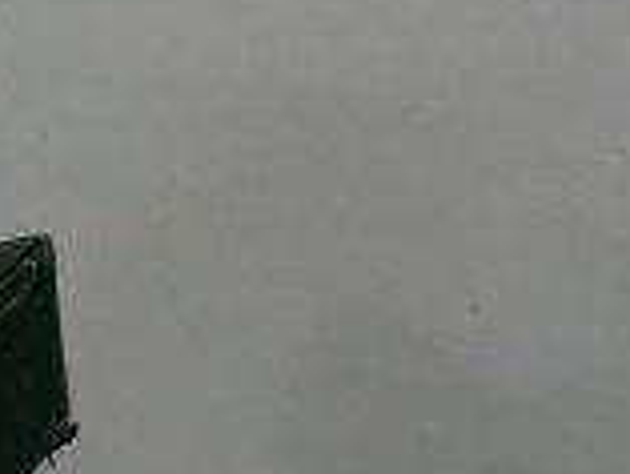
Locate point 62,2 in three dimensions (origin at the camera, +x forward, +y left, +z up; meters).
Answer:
(0.190, 0.054, 0.051)

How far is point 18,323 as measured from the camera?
0.276 ft

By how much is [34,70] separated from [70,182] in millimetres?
31

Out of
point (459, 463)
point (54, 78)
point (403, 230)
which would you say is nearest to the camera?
point (459, 463)

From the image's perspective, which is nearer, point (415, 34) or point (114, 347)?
point (114, 347)

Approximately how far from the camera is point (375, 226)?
15.6 cm

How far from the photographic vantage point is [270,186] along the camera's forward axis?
16.1 centimetres

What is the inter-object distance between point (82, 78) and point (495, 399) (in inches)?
4.06

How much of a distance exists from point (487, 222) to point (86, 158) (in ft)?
0.248

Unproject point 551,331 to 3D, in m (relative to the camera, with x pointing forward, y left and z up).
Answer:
(0.143, -0.039, -0.016)

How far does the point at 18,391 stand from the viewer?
84 millimetres

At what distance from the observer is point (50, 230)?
15.8cm

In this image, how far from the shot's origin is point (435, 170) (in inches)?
6.36

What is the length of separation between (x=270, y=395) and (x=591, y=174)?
0.236ft

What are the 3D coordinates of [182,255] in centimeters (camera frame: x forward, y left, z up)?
(15.4, 2.3, -0.3)

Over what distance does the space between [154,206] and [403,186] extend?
45 millimetres

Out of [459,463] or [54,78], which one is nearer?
[459,463]

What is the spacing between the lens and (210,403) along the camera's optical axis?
0.139 m

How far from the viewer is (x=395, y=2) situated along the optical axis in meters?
0.186

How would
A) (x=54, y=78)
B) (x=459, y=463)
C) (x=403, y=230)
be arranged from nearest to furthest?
(x=459, y=463) < (x=403, y=230) < (x=54, y=78)

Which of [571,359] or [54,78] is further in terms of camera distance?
[54,78]

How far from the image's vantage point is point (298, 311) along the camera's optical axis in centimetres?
14.7
